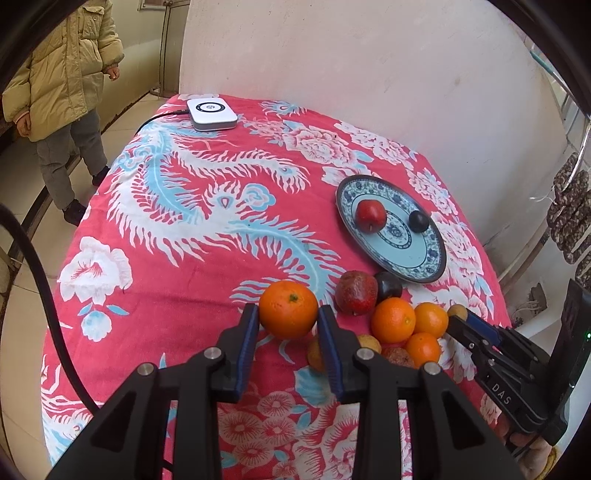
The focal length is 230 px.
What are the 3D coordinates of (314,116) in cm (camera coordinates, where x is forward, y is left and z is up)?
(34.8, -5.2, 24.1)

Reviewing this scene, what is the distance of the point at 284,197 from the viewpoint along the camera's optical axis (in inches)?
8.32

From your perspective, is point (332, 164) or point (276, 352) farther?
point (332, 164)

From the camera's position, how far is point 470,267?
24.8 centimetres

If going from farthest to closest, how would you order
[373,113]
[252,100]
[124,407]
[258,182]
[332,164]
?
[373,113] → [252,100] → [332,164] → [258,182] → [124,407]

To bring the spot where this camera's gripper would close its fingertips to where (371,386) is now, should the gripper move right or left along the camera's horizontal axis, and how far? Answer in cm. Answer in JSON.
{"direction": "right", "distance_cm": 2.8}

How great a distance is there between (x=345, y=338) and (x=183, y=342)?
95mm

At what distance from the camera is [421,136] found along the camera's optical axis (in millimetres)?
398

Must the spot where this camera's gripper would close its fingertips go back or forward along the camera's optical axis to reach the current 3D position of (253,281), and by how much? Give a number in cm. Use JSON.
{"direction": "forward", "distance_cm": 2.5}

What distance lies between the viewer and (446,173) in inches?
19.02

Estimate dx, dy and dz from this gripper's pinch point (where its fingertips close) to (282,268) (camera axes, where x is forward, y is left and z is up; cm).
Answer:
(3.7, 0.2, 2.3)

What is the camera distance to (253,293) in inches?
5.94

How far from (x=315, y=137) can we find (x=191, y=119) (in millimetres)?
179

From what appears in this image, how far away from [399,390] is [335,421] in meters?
0.077

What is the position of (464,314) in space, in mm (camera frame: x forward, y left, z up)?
(158, -168, -58)

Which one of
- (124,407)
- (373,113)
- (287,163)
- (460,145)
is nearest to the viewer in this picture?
(124,407)

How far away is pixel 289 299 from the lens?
0.114 metres

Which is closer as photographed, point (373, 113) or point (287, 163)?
point (287, 163)

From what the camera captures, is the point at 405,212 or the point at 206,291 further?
the point at 405,212

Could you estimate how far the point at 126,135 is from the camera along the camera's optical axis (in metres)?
1.064

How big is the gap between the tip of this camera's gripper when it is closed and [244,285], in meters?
0.037

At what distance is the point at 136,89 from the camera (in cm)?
122.3

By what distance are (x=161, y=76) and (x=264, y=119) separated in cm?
192.7

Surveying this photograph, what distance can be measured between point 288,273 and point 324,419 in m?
0.107

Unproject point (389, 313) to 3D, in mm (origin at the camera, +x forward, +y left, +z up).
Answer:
(139, -71, -41)

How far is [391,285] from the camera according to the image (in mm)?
160

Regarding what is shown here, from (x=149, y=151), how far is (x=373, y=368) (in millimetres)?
271
